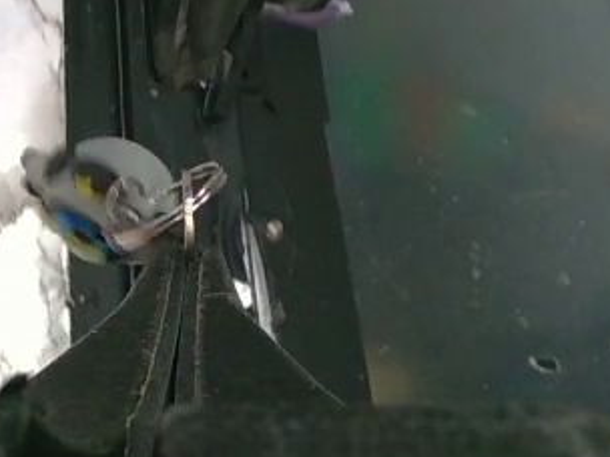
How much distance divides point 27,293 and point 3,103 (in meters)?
0.10

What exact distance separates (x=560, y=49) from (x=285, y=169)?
303mm

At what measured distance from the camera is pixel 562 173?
57.9 centimetres

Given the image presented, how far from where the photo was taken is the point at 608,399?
52.5 cm

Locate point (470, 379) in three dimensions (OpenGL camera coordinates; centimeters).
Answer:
(9.3, -8.5, -46.8)

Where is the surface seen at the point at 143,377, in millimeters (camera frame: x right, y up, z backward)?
(-18, -16, -86)

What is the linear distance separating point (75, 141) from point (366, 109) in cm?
19.1

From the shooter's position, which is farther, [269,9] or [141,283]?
[269,9]

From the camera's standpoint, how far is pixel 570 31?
650 mm

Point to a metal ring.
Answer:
(195,191)

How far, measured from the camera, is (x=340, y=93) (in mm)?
488

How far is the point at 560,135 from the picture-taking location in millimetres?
593

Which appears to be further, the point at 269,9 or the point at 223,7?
the point at 269,9

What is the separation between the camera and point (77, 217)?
0.484 ft

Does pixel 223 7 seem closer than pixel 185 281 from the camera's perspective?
Yes

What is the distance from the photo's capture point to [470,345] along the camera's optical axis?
1.562ft

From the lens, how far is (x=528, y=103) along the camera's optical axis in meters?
0.58

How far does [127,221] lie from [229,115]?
0.996ft

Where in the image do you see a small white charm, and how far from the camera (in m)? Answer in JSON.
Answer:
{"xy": [99, 201], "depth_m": 0.145}
